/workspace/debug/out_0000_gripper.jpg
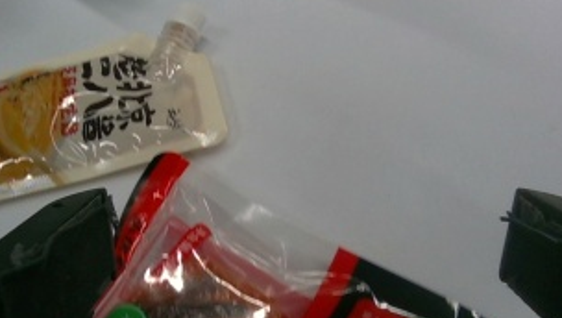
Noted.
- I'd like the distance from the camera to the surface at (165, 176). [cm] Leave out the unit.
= 16.8
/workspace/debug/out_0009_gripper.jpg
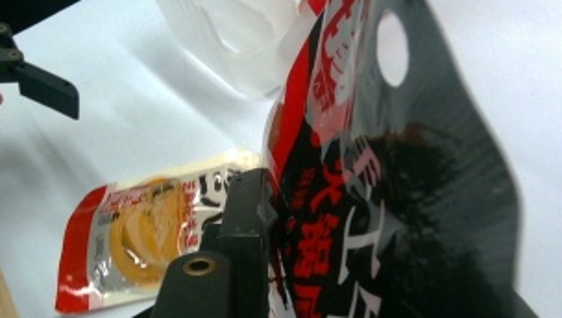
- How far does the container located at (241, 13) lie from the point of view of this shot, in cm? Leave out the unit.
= 33.3
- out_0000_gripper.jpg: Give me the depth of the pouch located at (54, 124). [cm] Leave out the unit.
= 19.2
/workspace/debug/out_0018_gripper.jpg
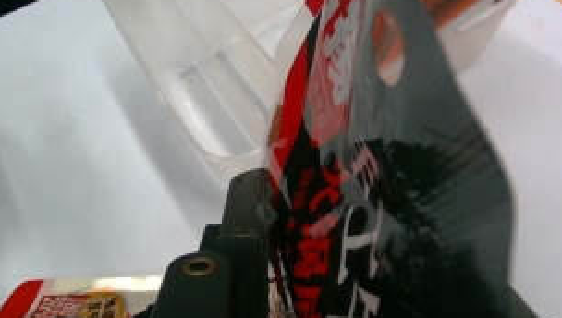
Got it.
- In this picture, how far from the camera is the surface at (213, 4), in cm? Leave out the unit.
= 29.8
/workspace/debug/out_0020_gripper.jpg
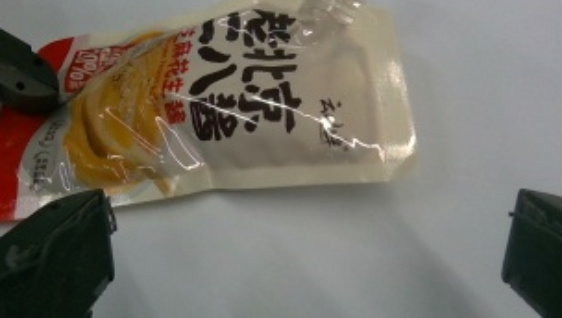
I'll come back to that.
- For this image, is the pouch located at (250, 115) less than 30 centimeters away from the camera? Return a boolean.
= true
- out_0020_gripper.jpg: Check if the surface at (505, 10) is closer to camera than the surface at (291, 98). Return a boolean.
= false
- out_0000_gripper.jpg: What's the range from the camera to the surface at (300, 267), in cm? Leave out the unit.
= 14.9
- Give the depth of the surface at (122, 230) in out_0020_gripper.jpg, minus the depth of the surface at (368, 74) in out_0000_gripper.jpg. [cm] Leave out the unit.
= -8.3
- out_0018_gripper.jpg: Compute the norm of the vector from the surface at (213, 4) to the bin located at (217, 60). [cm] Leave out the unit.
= 4.1
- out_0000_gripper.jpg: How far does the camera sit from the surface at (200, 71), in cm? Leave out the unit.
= 21.5
